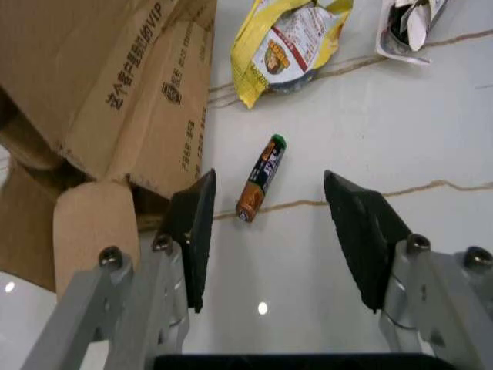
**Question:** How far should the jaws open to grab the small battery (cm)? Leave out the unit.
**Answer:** 1.1

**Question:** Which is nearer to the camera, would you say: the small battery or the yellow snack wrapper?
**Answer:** small battery

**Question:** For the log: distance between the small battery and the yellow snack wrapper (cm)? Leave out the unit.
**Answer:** 8.4

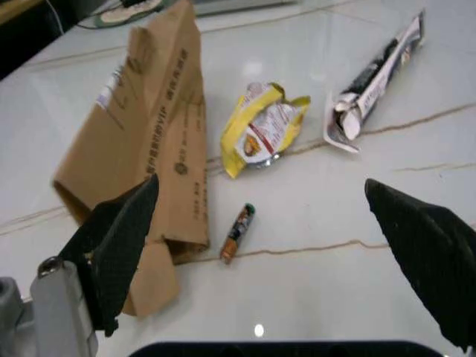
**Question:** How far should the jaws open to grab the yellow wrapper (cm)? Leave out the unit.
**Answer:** 6.1

